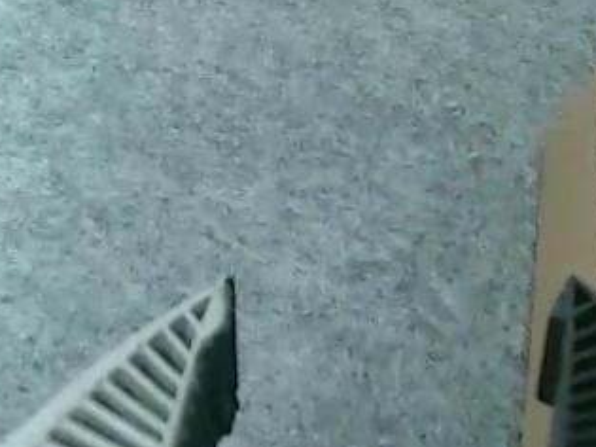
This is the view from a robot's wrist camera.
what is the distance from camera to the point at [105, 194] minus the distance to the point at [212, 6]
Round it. Estimated -2 in.
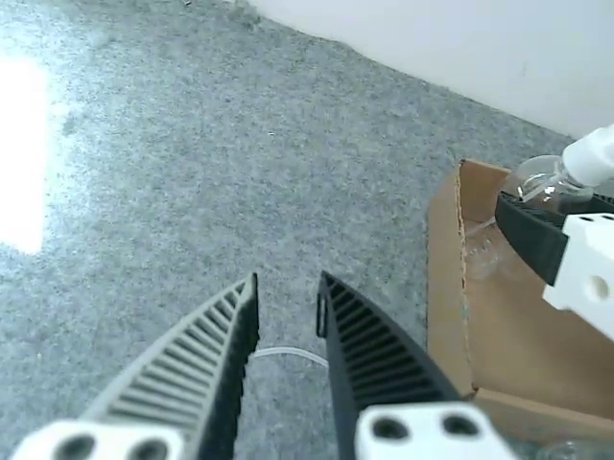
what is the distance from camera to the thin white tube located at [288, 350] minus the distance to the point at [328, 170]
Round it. Estimated -3 in.
